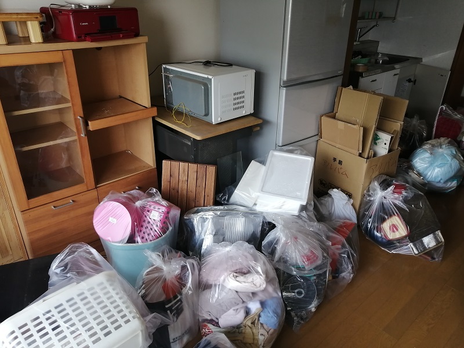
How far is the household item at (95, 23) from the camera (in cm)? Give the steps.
Opposite edges: (44, 22), (139, 22)
Real size ≈ 51.8 cm
Size in the image = 139 - 44 = 95 px
Focal length ≈ 360 px
Distance = focal length * real size / size in the image = 360 * 51.8 / 95 = 196.3 cm
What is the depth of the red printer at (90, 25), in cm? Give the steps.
Opposite edges: (44, 22), (139, 22)
Real size ≈ 51.8 cm
Size in the image = 139 - 44 = 95 px
Distance = focal length * real size / size in the image = 360 * 51.8 / 95 = 196.3 cm
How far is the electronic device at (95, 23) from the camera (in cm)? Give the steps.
Opposite edges: (44, 22), (139, 22)
Real size ≈ 51.8 cm
Size in the image = 139 - 44 = 95 px
Distance = focal length * real size / size in the image = 360 * 51.8 / 95 = 196.3 cm
